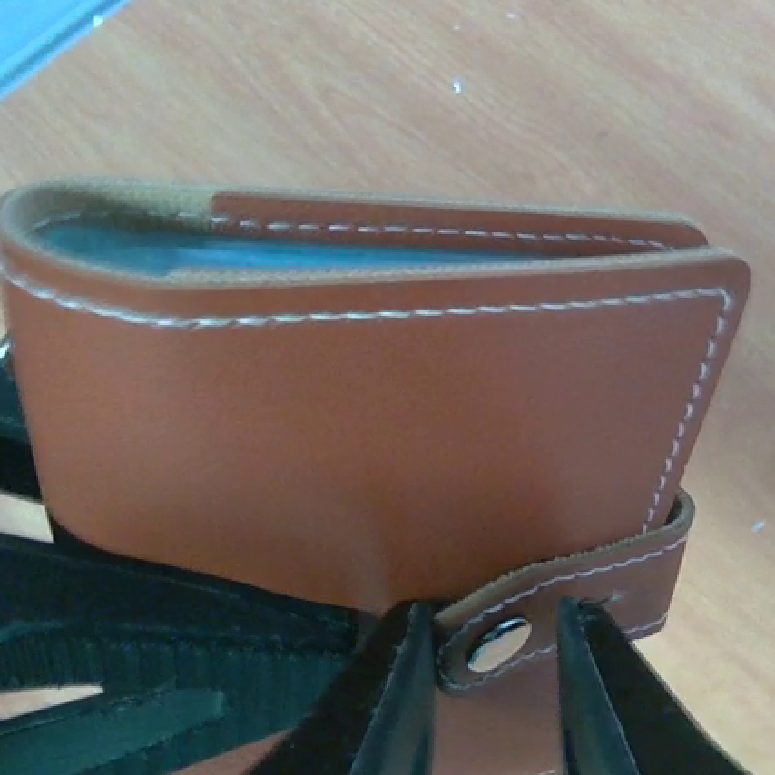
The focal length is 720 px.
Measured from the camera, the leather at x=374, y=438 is 74 millimeters away.
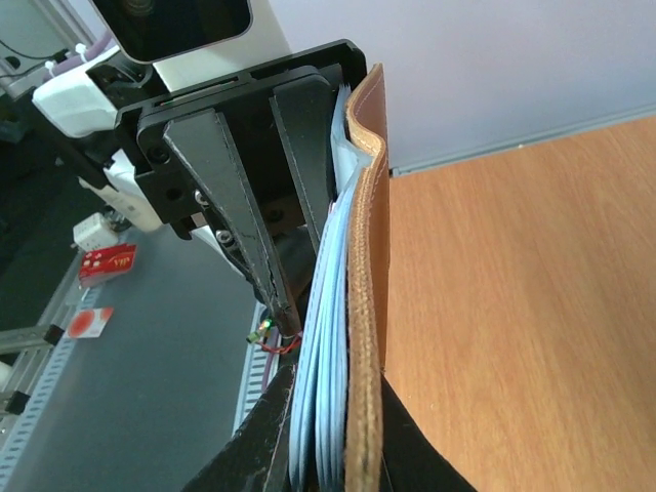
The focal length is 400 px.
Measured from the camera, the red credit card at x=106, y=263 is 719 millimeters away.
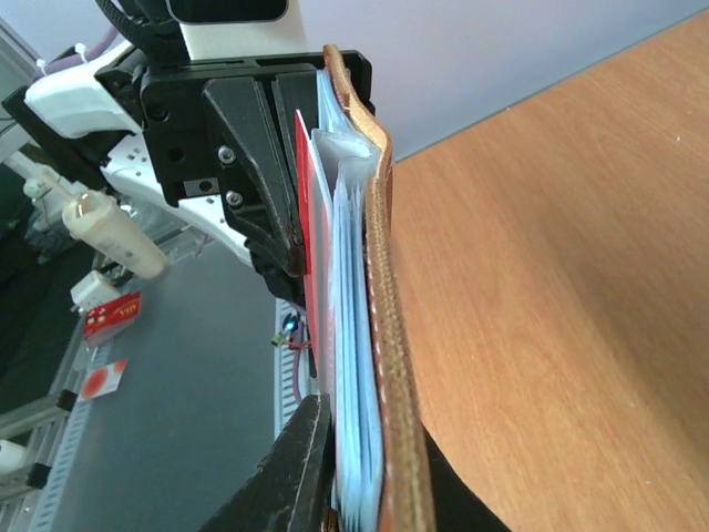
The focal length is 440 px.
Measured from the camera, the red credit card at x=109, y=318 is 727 millimeters away.
